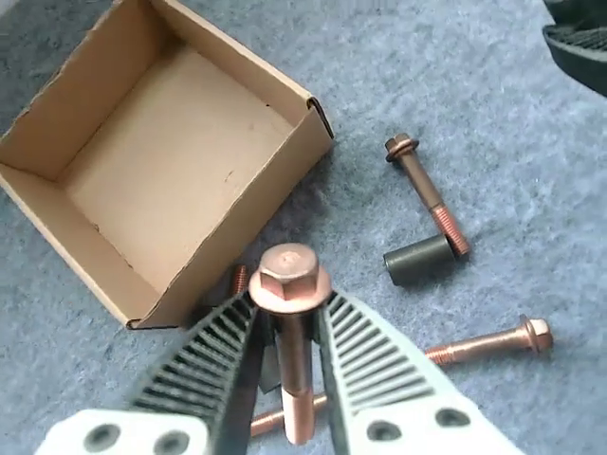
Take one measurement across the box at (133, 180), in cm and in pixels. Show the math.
Actual size ≈ 15.0 cm
Edge pixels: (66, 261), (245, 48)
Apparent size = √((245 - 66)² + (261 - 48)²) = 278 px
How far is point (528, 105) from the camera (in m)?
0.24
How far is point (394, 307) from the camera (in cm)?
23.6
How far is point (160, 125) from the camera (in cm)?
29.9
